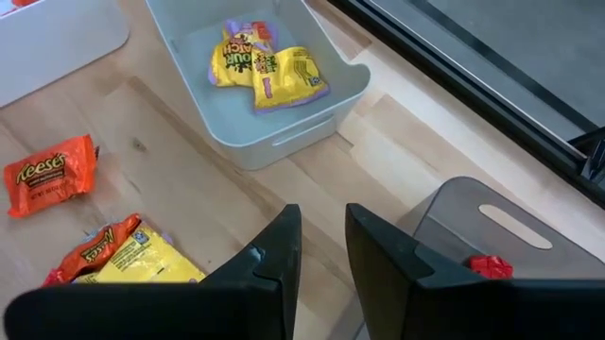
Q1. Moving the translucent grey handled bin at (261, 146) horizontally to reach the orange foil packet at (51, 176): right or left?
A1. Left

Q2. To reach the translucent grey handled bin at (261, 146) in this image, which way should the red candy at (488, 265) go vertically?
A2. Up

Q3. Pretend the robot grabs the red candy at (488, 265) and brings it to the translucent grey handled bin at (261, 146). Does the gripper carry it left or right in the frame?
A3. Left

